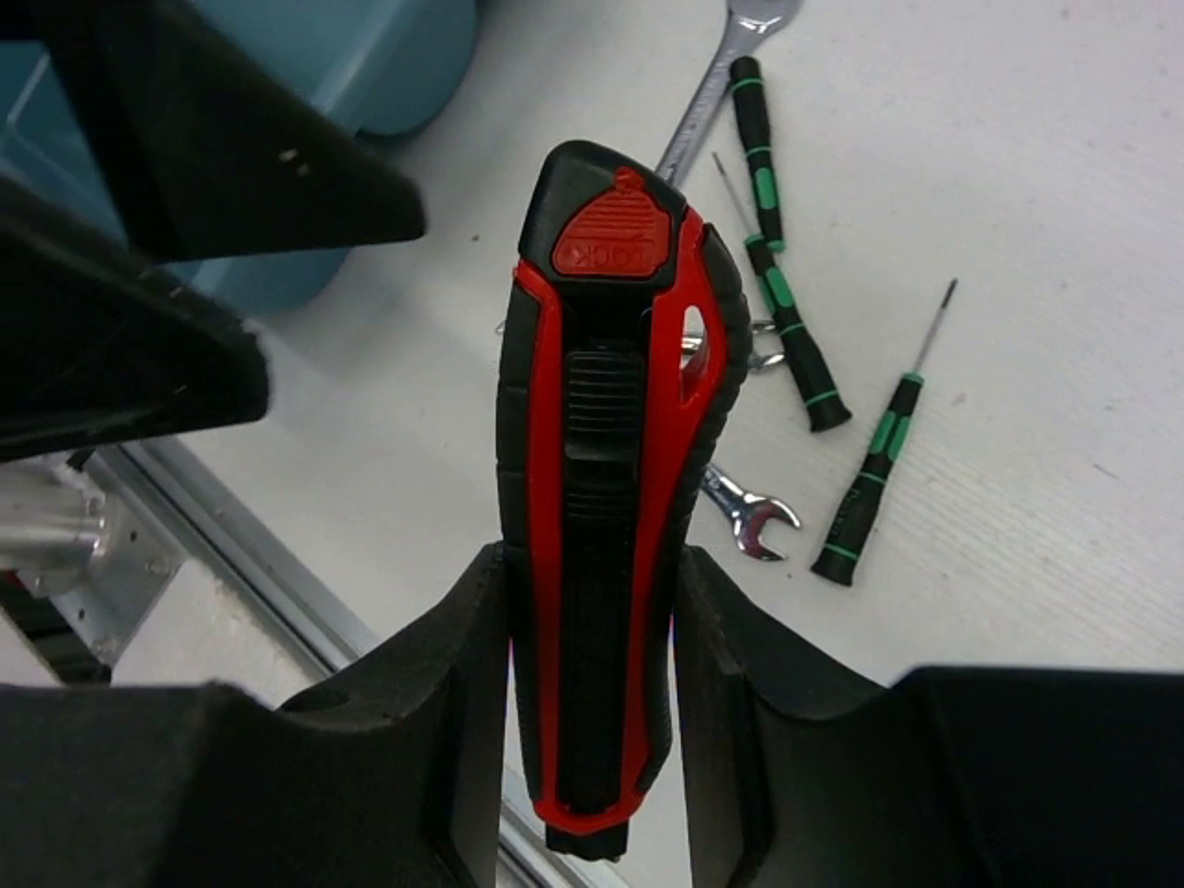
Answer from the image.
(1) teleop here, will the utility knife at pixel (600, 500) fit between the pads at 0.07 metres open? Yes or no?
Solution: yes
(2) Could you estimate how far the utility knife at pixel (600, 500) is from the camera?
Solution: 122 millimetres
